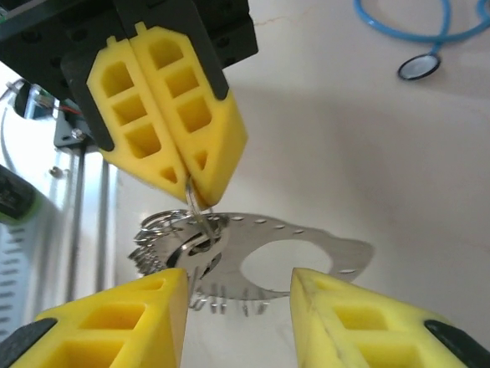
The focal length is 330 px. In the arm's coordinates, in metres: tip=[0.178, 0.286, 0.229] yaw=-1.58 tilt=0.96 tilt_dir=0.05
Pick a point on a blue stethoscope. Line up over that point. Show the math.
Blue stethoscope: pixel (421, 66)
Where the gripper would land: (258, 324)
Error right in the image ~ 0.194 m
Error up in the image ~ 0.269 m
Image right, in the arm's axes = (cos(yaw), sin(yaw)) = (cos(-1.58), sin(-1.58)) = (-0.009, -1.000)
Image up, in the arm's axes = (-sin(yaw), cos(yaw)) = (1.000, -0.009)
Move = error right * image right + error up * image up = 0.194 * (-0.009, -1.000) + 0.269 * (1.000, -0.009) = (0.267, -0.196) m
New position = tip + move = (0.178, 0.286) + (0.267, -0.196) = (0.445, 0.090) m
Distance to move = sqrt(0.267**2 + (-0.196)**2) = 0.331 m
Lined up before the move (within 0.02 m)? 0.331 >= 0.02, so no
